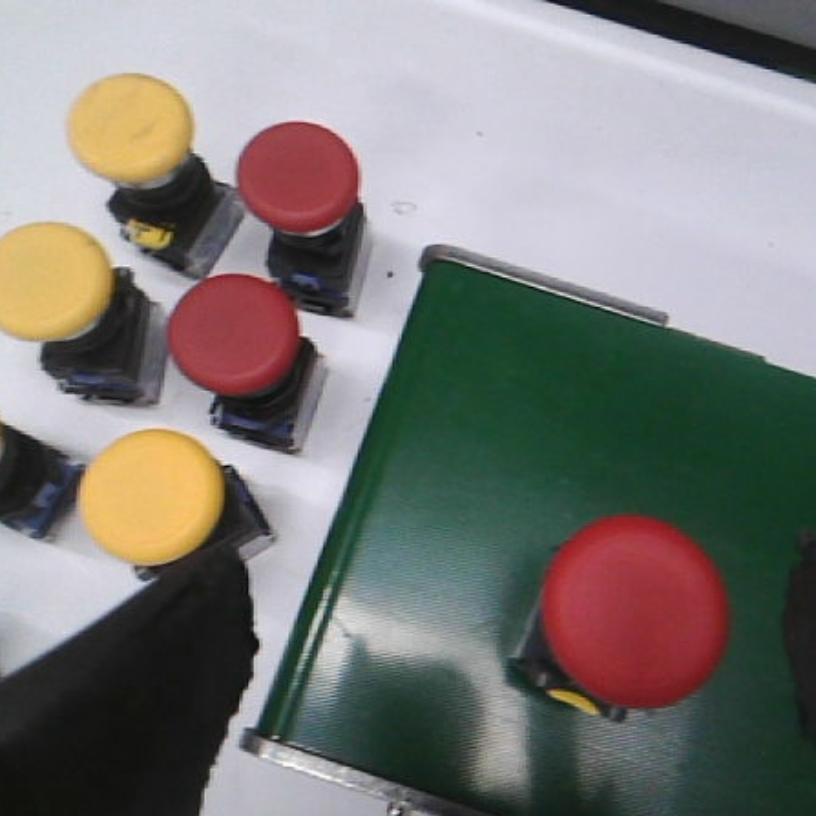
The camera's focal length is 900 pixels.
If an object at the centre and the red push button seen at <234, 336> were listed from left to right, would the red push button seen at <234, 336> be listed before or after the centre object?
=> before
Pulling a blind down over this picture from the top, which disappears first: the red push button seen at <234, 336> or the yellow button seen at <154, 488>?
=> the red push button
